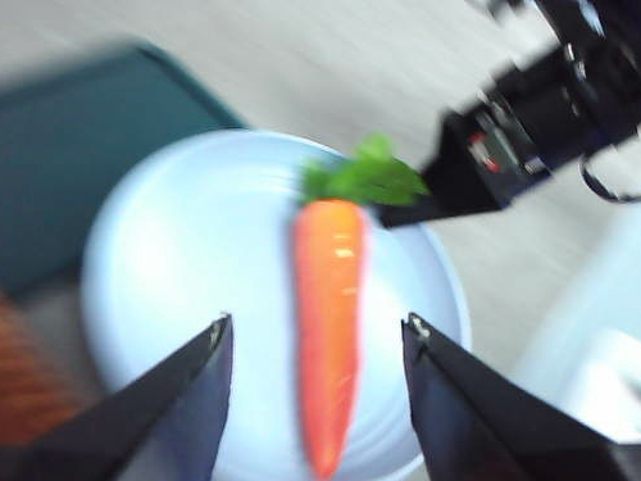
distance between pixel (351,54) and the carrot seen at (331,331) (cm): 39.4
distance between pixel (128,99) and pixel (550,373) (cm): 38.5
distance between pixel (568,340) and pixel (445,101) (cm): 27.8
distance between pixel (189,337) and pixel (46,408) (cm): 7.1
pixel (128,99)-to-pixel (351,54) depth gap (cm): 15.0
